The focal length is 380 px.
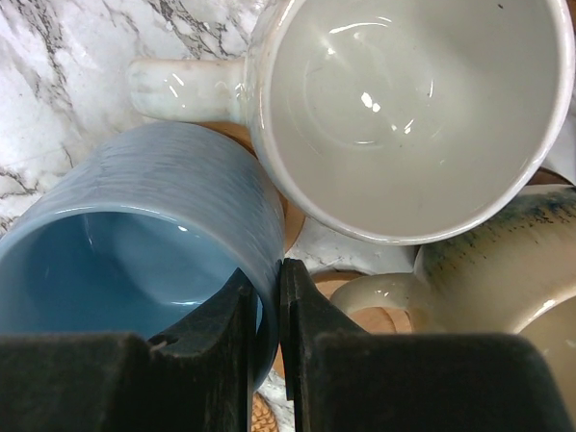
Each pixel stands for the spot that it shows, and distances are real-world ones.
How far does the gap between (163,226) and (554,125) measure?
0.16 metres

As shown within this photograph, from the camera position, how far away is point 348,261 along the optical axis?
21.3cm

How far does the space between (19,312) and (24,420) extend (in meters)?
0.12

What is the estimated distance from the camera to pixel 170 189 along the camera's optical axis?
4.36 inches

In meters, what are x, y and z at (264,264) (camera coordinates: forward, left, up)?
(0.122, 0.008, -0.015)

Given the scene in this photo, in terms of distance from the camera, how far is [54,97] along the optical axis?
0.19 m

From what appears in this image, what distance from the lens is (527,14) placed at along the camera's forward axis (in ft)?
0.31

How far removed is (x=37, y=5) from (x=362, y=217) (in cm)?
18.2

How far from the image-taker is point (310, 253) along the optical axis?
21.3 centimetres

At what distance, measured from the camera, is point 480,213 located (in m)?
0.10

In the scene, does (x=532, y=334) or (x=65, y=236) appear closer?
(x=65, y=236)

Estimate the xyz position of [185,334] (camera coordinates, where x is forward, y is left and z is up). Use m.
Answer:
(0.076, 0.021, -0.024)

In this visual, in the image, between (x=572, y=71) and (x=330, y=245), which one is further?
(x=330, y=245)

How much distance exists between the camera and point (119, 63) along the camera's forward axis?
0.18 metres

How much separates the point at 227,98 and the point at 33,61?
0.458ft

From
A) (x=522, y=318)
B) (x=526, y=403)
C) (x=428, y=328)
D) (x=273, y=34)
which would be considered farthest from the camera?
(x=428, y=328)

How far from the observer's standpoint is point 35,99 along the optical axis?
191 mm

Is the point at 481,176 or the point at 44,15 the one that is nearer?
the point at 481,176

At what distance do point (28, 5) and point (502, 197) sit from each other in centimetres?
21.5

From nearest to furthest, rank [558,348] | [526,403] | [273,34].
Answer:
[526,403], [273,34], [558,348]

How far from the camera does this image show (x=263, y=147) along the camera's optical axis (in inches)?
3.97

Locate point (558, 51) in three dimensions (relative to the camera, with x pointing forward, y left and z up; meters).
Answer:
(0.090, -0.065, 0.039)

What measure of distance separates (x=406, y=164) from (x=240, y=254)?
0.08 meters
